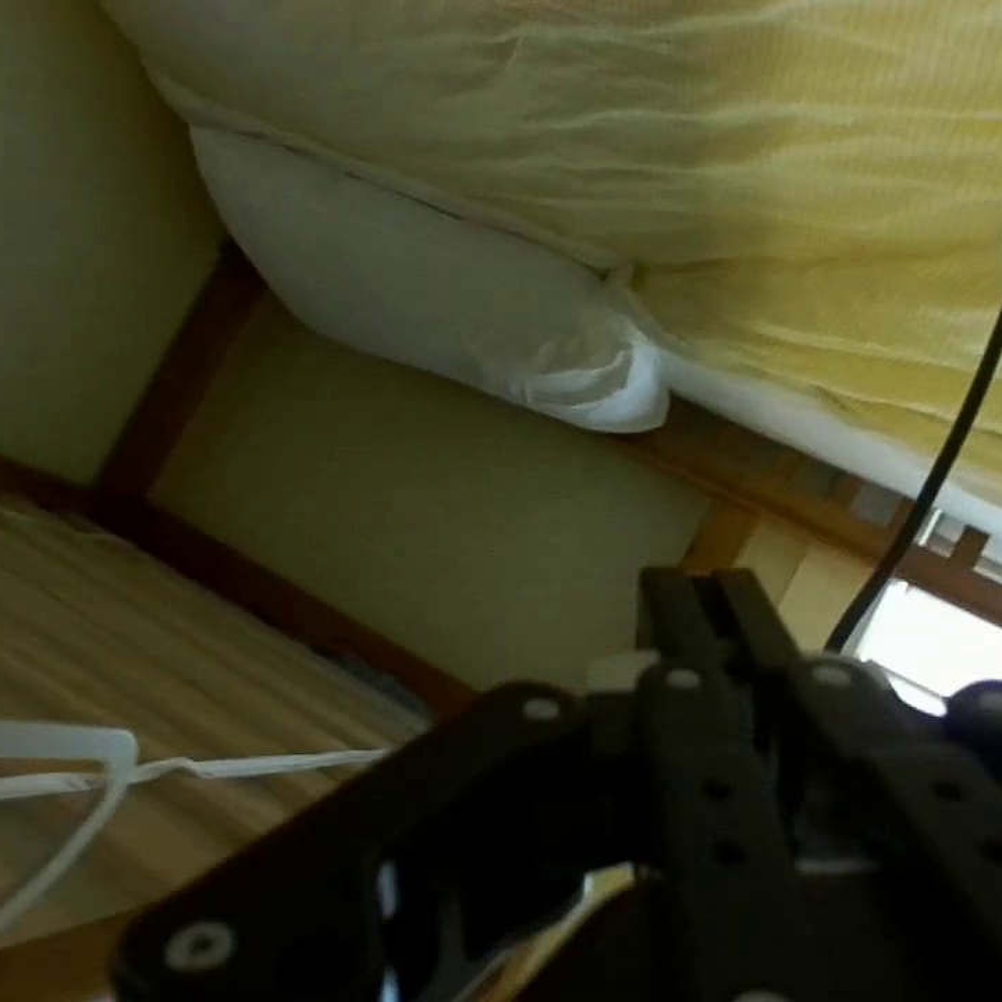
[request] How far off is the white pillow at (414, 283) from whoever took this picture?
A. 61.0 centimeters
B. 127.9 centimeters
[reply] B. 127.9 centimeters
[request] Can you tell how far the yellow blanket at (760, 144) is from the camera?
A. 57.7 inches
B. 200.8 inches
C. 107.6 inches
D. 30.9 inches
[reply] D. 30.9 inches
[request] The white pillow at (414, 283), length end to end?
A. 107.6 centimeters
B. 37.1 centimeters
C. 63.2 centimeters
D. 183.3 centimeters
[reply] C. 63.2 centimeters
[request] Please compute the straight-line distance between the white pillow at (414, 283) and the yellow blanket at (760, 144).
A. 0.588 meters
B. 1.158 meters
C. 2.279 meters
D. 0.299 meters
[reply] A. 0.588 meters
